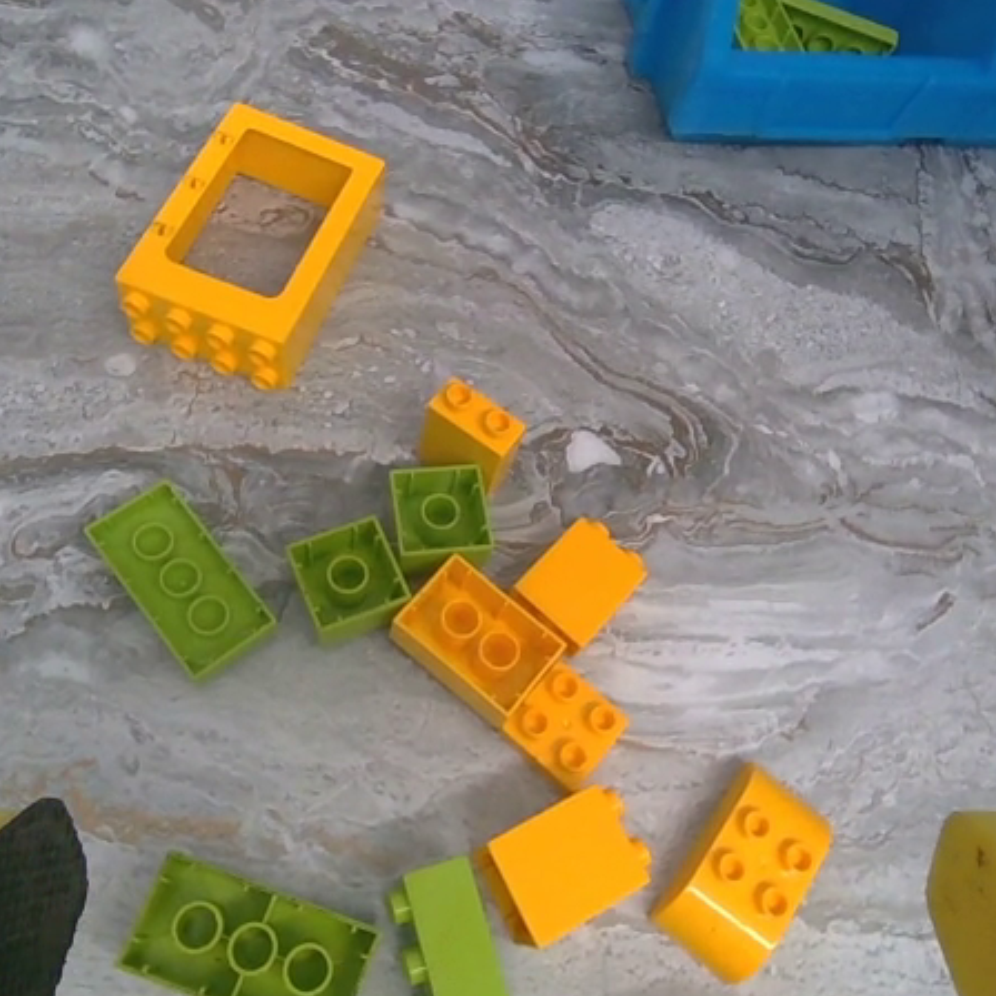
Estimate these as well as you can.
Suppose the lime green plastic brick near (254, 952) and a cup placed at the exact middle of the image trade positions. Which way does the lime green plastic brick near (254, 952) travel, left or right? Right
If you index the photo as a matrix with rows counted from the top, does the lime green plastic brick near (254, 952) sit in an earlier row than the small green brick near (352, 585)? No
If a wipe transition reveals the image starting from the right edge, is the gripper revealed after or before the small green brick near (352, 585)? Before
